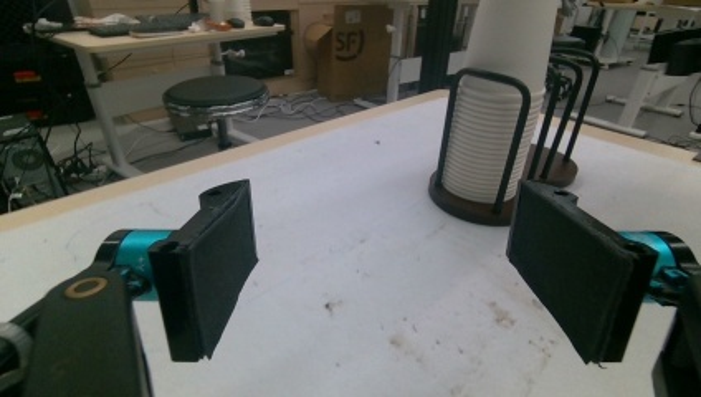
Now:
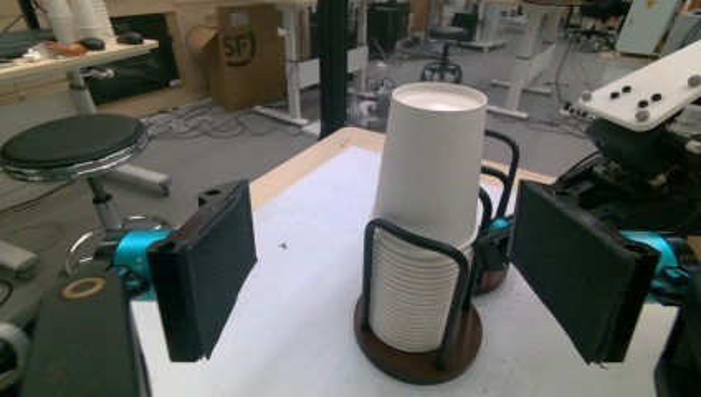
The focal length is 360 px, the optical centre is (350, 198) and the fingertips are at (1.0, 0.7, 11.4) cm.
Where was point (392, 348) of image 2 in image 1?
[459, 197]
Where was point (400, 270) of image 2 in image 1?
[478, 114]
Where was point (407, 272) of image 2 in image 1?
[483, 115]
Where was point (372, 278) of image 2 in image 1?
[451, 133]
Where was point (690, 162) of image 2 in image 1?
out of view
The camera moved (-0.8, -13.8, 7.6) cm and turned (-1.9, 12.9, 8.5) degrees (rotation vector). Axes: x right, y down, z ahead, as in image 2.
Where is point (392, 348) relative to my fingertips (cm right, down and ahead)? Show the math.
In image 1: (459, 197)
Lens distortion: small
Without the rotation = (459, 197) rotated by (1.9, -12.9, -8.5) degrees = (373, 176)
Disparity in y = 176 - 348 = -172 px
Pixels from centre = 176 - 198 = -22 px
Depth = (focal length × move down - pixels from centre × move ahead) / disparity = (360 × (-13.8) - (-22) × 7.6) / (-172) = (-4968 - (-167.2)) / (-172) = -4800.8 / (-172) = 27.9 cm
Right of the camera = (x - centre x) × depth / focal length = (392 - 350) × 27.9 / 360 = 3.3 cm
Down from the camera = (y - centre y) × depth / focal length = (348 - 198) × 27.9 / 360 = 11.6 cm
Offset = (right, down, depth) - fingertips = (3.3, 11.6, 27.9) - (1.0, 0.7, 11.4) = (2.3, 10.9, 16.5) cm
Between the fingers? no
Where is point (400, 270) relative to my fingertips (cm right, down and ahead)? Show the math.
In image 1: (478, 114)
Lens distortion: small
Without the rotation = (478, 114) rotated by (1.9, -12.9, -8.5) degrees = (379, 94)
Disparity in y = 94 - 270 = -176 px
Pixels from centre = 94 - 198 = -104 px
Depth = (focal length × move down - pixels from centre × move ahead) / disparity = (360 × (-13.8) - (-104) × 7.6) / (-176) = (-4968 - (-790.4)) / (-176) = -4177.6 / (-176) = 23.7 cm
Right of the camera = (x - centre x) × depth / focal length = (400 - 350) × 23.7 / 360 = 3.3 cm
Down from the camera = (y - centre y) × depth / focal length = (270 - 198) × 23.7 / 360 = 4.7 cm
Offset = (right, down, depth) - fingertips = (3.3, 4.7, 23.7) - (1.0, 0.7, 11.4) = (2.3, 4.0, 12.3) cm
Between the fingers? no
